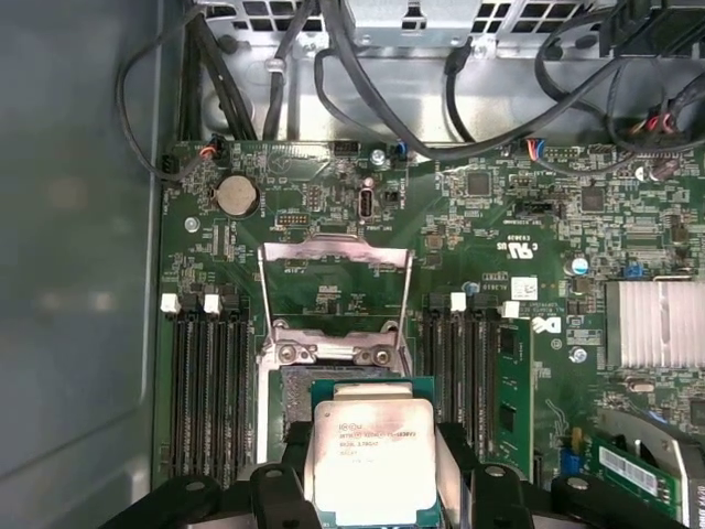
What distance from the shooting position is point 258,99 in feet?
0.81

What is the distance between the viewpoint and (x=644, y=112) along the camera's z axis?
9.08 inches

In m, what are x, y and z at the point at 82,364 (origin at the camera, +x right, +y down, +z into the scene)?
(-0.102, 0.036, 0.165)

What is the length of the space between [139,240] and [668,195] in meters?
0.27

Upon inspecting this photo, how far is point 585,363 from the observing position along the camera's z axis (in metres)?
0.22

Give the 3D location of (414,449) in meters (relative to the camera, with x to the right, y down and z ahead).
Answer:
(0.023, 0.063, 0.152)

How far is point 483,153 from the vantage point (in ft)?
0.74

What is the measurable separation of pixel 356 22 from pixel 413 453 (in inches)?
5.83

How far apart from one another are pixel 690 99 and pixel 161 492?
271 mm

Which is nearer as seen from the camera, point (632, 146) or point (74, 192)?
point (74, 192)

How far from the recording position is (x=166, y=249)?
22.3 cm

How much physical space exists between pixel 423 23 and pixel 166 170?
5.58 inches

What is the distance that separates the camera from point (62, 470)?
15.4cm

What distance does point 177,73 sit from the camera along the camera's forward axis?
0.786 feet

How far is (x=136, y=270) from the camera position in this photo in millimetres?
206

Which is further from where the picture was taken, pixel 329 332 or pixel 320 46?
pixel 320 46

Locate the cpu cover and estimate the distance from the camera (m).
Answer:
(337, 251), 0.220 m
